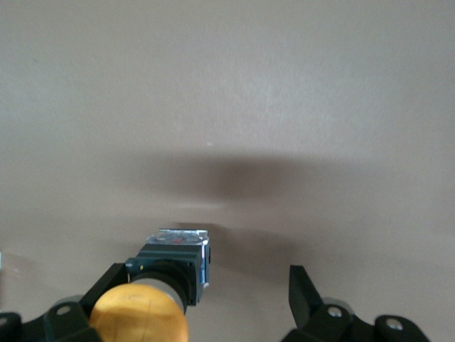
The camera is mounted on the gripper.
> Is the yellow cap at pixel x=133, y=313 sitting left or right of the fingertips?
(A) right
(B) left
(B) left
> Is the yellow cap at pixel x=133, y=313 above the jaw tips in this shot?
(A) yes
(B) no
(B) no
